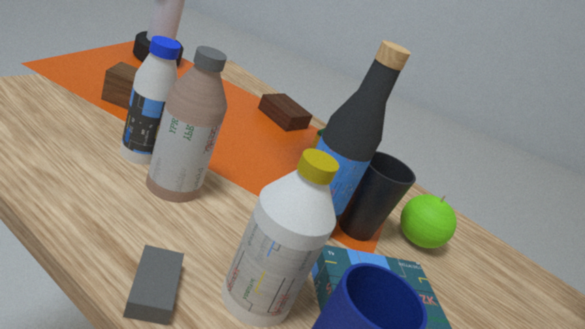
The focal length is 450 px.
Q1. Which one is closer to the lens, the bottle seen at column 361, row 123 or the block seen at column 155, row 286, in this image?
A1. The block.

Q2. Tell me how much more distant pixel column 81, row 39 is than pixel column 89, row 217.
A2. 1.918 m.

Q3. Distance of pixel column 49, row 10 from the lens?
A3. 2.506 m.

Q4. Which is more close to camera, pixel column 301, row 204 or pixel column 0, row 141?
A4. Pixel column 301, row 204.

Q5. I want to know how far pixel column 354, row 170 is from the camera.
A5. 0.479 m.

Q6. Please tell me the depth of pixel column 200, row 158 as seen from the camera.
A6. 0.473 m.

